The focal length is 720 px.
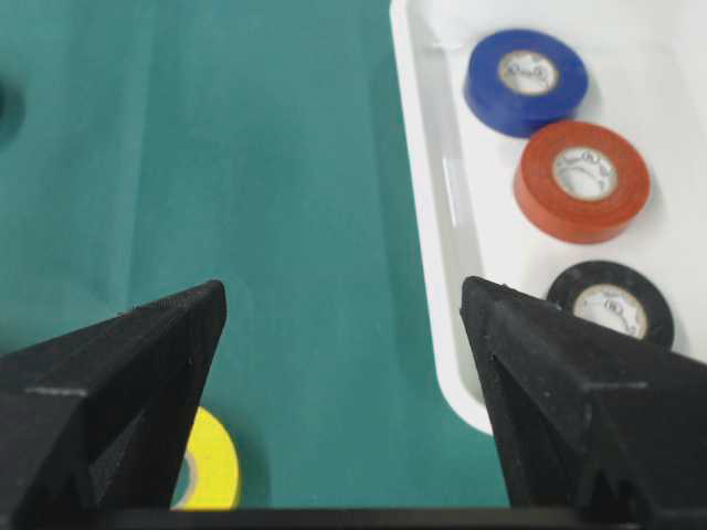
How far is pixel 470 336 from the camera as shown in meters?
0.147

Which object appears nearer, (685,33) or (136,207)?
(136,207)

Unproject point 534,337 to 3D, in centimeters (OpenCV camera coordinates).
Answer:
(2.9, 1.0, 11.2)

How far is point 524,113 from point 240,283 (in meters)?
0.190

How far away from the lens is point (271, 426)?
0.345m

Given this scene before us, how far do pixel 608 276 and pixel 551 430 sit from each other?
0.267 meters

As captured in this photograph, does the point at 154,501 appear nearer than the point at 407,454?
Yes

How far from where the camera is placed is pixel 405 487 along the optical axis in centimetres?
33.6

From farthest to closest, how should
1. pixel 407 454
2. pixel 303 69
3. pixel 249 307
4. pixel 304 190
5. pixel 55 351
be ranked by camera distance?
1. pixel 303 69
2. pixel 304 190
3. pixel 249 307
4. pixel 407 454
5. pixel 55 351

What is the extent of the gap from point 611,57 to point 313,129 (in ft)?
0.663

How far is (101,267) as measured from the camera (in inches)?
14.87

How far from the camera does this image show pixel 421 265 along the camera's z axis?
0.389 m

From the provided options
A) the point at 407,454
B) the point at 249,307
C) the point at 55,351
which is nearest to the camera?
the point at 55,351

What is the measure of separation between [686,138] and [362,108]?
19.8 centimetres

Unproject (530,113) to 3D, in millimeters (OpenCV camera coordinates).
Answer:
(105, -94, 415)

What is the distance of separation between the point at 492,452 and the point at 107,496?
25.9 centimetres

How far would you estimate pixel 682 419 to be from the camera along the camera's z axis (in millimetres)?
82

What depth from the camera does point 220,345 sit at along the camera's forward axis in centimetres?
36.2

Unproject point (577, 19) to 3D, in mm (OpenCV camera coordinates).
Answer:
(145, -163, 455)

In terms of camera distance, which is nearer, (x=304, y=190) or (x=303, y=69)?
(x=304, y=190)

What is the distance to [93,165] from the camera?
406 mm

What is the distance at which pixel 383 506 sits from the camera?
34.3 cm

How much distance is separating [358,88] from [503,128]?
9.1cm
